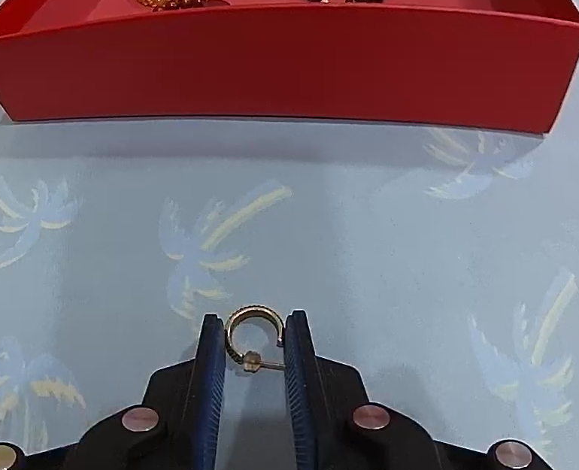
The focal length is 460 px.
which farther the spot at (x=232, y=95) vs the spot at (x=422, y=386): the spot at (x=232, y=95)
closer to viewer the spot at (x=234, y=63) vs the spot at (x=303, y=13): the spot at (x=303, y=13)
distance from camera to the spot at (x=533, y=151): 156 millimeters
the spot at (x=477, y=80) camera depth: 143 millimeters
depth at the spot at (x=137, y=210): 159 millimeters
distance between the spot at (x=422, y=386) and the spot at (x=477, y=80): 99 millimeters
